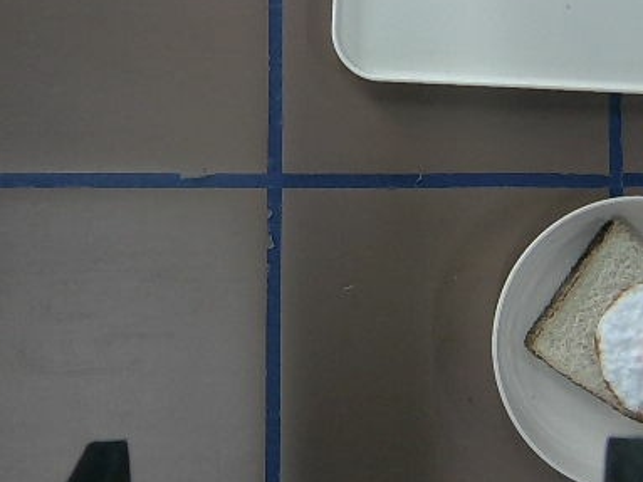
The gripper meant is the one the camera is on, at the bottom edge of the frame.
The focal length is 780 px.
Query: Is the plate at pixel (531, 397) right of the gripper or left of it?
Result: Right
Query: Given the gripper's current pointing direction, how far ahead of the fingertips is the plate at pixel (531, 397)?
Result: 358 millimeters
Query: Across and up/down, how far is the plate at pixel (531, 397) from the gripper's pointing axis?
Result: 142 millimeters to the right / 130 millimeters down
